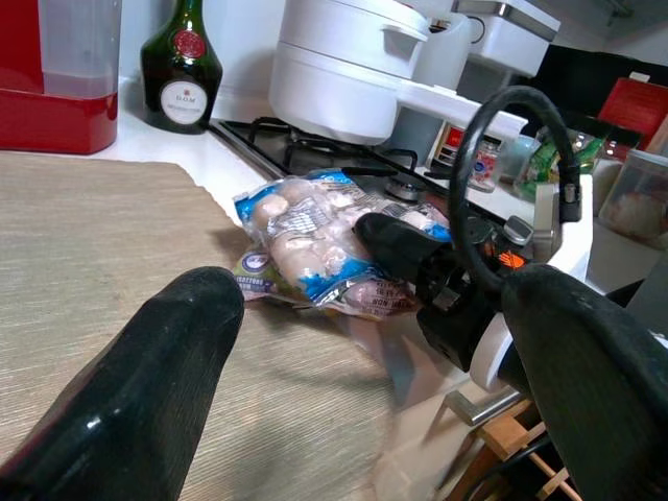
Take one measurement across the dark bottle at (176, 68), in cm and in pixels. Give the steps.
Real size ≈ 9.7 cm
Endpoints: (141, 71), (220, 65)
Apparent size = √((220 - 141)² + (71 - 65)²) = 79 px
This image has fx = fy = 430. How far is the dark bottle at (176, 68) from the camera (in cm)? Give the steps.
Distance from the camera = focal length × real size / apparent size = 430 × 9.7 / 79 = 52.8 cm
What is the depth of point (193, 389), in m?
0.073
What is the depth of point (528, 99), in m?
0.148
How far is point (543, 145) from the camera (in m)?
0.754
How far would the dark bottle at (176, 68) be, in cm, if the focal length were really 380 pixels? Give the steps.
Distance from the camera = focal length × real size / apparent size = 380 × 9.7 / 79 = 46.7 cm
